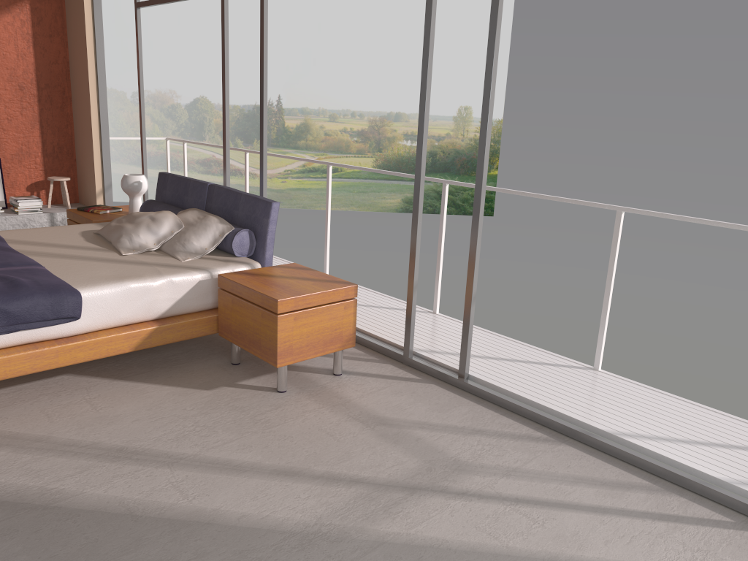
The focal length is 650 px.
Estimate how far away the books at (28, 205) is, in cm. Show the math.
Endpoints: (10, 205), (42, 205)
Physical size ≈ 35.8 cm
Size in the image = 42 - 10 = 32 px
Depth = focal length × physical size / size in the image = 650 × 35.8 / 32 = 727.2 cm
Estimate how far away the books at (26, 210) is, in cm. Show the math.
Endpoints: (10, 209), (42, 210)
Physical size ≈ 34.6 cm
Size in the image = √((42 - 10)² + (210 - 209)²) = 32 px
Depth = focal length × physical size / size in the image = 650 × 34.6 / 32 = 702.8 cm
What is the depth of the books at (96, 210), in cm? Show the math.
Endpoints: (76, 209), (122, 209)
Physical size ≈ 40.4 cm
Size in the image = 122 - 76 = 46 px
Depth = focal length × physical size / size in the image = 650 × 40.4 / 46 = 570.9 cm
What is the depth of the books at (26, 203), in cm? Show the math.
Endpoints: (9, 202), (42, 201)
Physical size ≈ 36.6 cm
Size in the image = √((42 - 9)² + (202 - 201)²) = 33 px
Depth = focal length × physical size / size in the image = 650 × 36.6 / 33 = 720.9 cm
